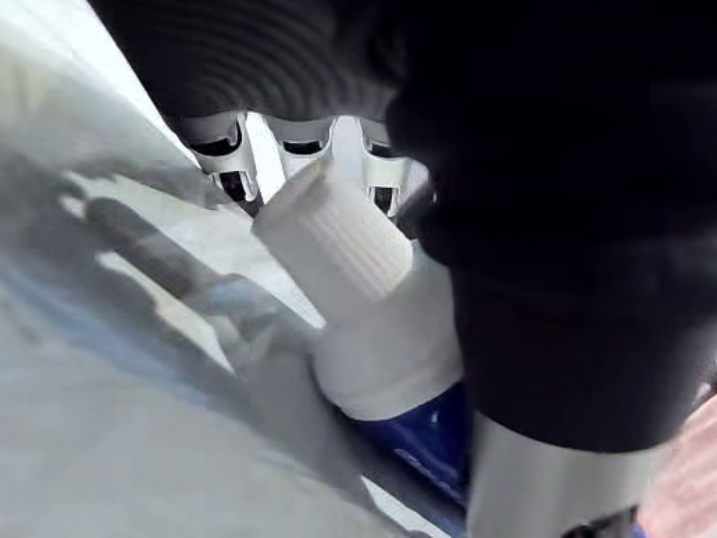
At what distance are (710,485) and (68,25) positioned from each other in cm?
79.9

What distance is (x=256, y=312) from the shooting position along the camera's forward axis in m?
0.09

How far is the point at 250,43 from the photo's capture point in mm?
68

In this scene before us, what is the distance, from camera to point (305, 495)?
64mm

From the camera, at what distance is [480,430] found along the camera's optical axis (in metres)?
0.07

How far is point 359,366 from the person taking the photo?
8.2 centimetres

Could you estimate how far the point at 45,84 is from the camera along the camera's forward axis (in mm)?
134

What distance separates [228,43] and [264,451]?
63mm

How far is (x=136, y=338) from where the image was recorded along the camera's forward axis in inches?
2.76

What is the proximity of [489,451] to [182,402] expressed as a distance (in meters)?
0.05

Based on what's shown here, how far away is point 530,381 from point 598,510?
0.02 metres

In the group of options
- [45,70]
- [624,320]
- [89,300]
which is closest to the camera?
[624,320]

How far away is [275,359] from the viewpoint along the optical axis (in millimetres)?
81

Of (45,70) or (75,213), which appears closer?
(75,213)

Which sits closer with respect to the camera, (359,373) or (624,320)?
(624,320)

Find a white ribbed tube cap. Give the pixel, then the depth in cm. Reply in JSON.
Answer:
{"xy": [334, 245], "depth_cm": 8.4}

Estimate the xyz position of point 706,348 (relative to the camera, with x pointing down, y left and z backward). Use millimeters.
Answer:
(11, -51, -57)

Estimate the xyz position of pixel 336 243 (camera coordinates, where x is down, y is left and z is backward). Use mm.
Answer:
(-5, 4, -84)
